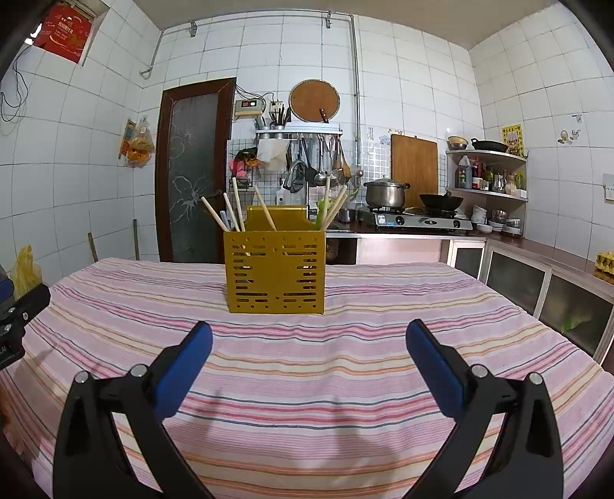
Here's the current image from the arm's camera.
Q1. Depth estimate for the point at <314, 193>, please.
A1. 1.6 m.

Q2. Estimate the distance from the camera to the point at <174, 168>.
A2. 1.6 m.

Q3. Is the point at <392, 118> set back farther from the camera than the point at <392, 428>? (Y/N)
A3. Y.

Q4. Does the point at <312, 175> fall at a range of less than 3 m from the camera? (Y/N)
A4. Y.

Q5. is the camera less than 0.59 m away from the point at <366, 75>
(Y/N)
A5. N.

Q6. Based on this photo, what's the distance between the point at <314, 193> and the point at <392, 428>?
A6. 1.5 m.

